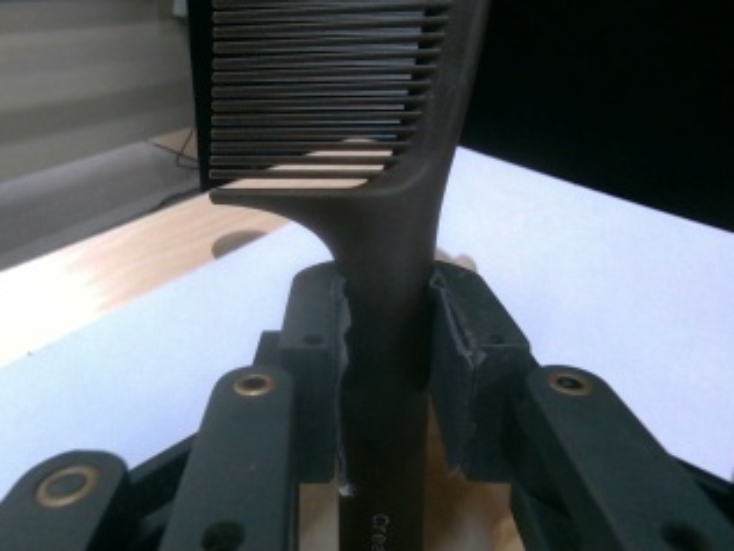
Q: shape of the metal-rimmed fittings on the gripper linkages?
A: They're round rings.
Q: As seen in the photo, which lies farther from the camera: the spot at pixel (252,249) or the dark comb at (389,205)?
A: the spot at pixel (252,249)
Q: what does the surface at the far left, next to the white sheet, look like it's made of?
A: It looks like light-colored wood.
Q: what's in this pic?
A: A robot gripper is holding a dark comb upright by its handle over a white surface, with some light wood visible behind.
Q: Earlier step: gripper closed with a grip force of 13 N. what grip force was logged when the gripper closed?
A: It was 13 N.
